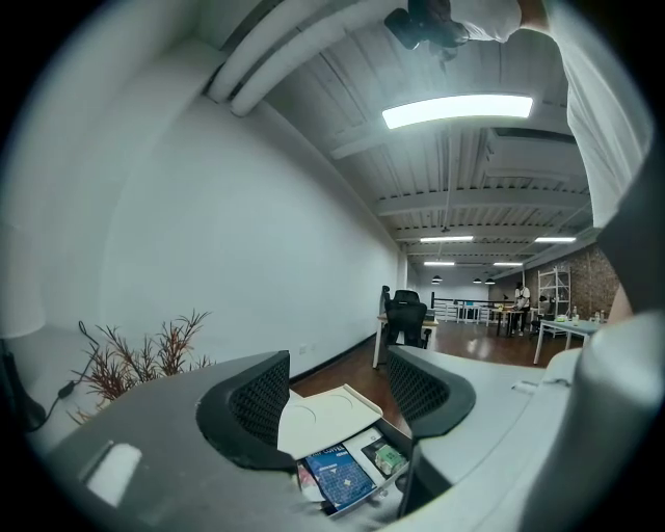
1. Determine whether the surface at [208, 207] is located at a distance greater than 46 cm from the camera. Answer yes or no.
yes
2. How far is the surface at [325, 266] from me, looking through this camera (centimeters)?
~177.4 cm
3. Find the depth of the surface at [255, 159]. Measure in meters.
~1.032 m
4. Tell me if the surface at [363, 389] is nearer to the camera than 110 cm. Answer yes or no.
no
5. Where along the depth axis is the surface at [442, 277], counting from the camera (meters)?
~4.260 m
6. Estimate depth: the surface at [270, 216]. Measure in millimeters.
~1193 mm
